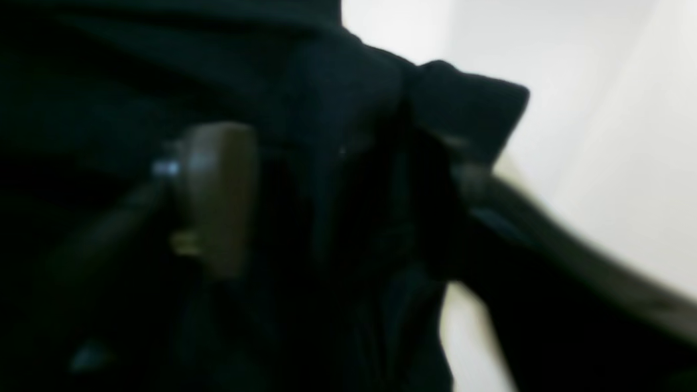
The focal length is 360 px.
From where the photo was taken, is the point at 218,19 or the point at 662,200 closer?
the point at 218,19

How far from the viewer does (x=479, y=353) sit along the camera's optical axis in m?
0.180

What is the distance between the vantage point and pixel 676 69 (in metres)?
0.211

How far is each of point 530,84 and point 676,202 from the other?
0.114 meters

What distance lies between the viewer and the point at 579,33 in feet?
0.636

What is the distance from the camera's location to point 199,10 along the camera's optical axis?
0.421 ft

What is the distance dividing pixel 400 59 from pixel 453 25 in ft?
0.169

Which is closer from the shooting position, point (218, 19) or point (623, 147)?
point (218, 19)

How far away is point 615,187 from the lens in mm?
202

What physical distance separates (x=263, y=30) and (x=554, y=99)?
150 millimetres

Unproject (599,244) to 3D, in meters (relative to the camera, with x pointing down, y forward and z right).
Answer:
(0.025, 0.200, 0.133)

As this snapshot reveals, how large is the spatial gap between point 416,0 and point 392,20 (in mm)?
16

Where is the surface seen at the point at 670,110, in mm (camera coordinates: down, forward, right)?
(-49, 211, 181)

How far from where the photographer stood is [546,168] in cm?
19.1

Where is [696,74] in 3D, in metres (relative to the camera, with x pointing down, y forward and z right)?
(-0.071, 0.215, 0.201)

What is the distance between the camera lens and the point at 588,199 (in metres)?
0.198

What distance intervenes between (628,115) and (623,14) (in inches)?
2.19

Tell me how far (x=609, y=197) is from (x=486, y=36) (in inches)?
4.29

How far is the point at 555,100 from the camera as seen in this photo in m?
0.191

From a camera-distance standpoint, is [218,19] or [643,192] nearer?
[218,19]

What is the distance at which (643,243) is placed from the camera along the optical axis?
0.681 ft
